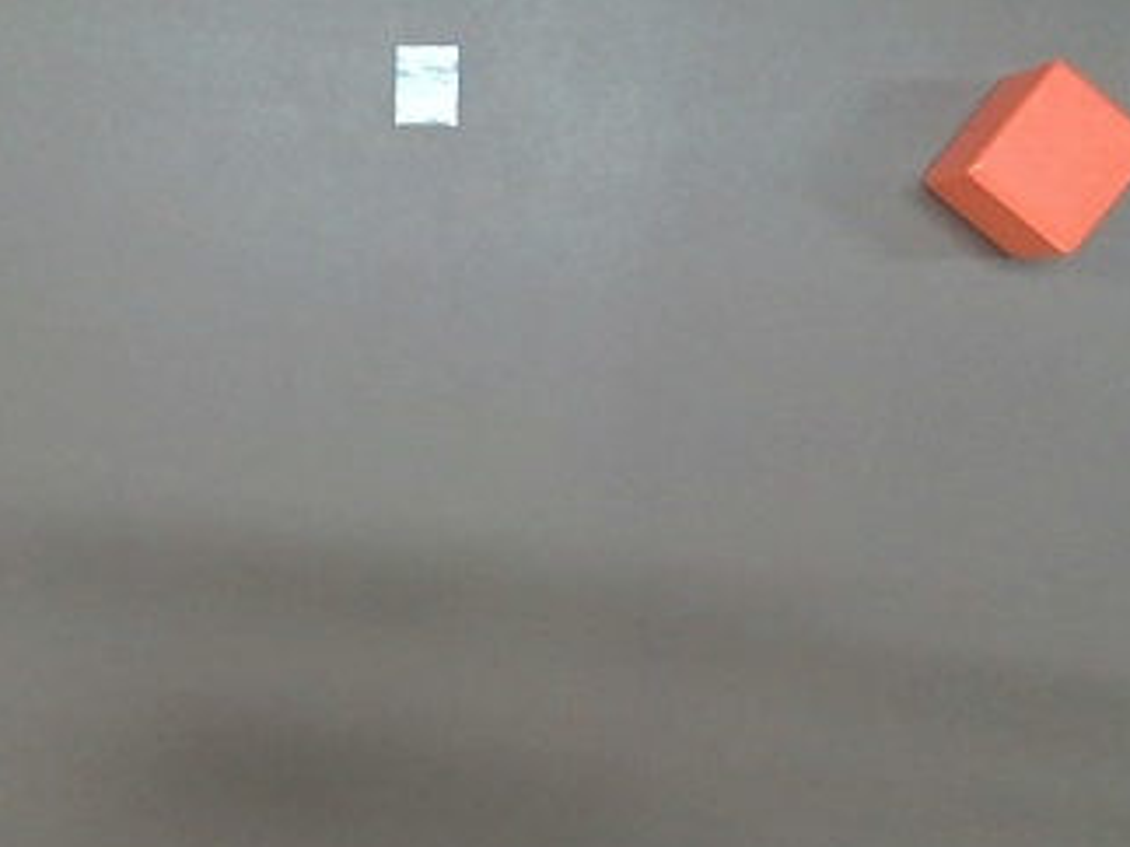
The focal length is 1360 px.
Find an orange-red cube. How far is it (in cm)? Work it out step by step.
Pixel: (1047, 152)
Opposite edges: (977, 109), (1104, 214)
Apparent size = √((1104 − 977)² + (214 − 109)²) = 165 px
Real size ≈ 5.9 cm
Depth = focal length × real size ÷ apparent size = 1360 × 5.9 ÷ 165 = 48.6 cm
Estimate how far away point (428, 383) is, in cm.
54.0
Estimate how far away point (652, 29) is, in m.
0.510
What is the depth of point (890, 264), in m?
0.526
